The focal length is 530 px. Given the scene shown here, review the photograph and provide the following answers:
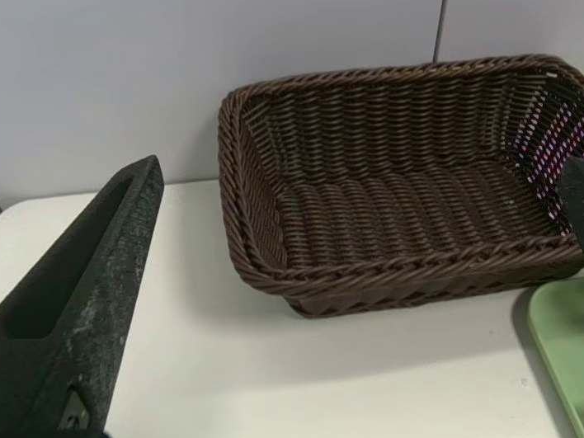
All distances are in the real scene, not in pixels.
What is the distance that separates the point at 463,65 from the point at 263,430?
0.32m

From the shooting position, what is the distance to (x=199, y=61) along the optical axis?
0.41m

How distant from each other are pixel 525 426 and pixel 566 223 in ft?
0.56

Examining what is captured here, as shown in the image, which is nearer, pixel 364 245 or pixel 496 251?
pixel 496 251

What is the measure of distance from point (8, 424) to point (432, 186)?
0.44 meters

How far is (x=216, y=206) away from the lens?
1.589 ft

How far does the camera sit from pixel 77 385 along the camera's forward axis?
77 mm

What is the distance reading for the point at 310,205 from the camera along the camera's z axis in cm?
46.2

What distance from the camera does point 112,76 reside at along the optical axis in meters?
0.41

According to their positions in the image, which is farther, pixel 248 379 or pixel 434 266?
pixel 248 379

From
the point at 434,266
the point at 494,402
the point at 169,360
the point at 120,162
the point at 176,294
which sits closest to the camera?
the point at 434,266

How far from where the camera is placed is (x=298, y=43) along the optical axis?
0.41 m

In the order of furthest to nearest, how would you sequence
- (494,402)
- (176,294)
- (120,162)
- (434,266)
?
(120,162), (176,294), (494,402), (434,266)

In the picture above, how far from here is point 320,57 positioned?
1.378 feet

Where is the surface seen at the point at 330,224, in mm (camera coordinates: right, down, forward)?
(33, 4, 448)

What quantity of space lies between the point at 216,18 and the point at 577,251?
0.958ft

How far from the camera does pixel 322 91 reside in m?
0.43

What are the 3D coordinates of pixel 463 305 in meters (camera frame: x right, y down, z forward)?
(0.131, 0.065, 0.403)

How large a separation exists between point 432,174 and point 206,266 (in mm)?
217

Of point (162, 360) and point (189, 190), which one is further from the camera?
point (189, 190)

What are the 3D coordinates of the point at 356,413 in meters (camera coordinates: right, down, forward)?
(0.043, 0.128, 0.358)

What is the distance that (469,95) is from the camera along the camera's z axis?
0.44m

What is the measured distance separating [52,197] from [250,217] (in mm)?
244
